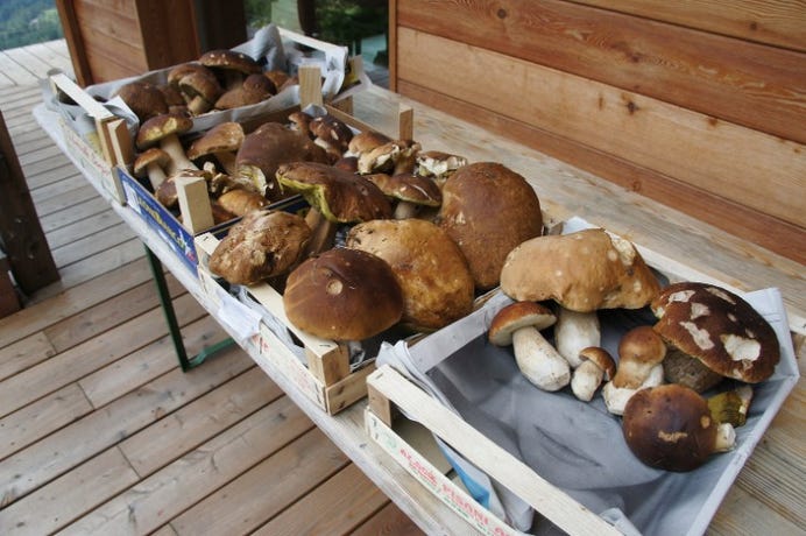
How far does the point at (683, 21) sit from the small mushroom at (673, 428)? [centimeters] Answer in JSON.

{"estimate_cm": 60.1}

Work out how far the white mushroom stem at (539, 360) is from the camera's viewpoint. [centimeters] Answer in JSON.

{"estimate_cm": 74.0}

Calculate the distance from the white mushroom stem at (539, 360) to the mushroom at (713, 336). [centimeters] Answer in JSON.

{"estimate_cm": 15.3}

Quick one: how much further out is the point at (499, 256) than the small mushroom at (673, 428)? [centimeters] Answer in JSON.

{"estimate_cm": 17.6}

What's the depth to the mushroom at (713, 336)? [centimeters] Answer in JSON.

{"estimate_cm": 69.1}

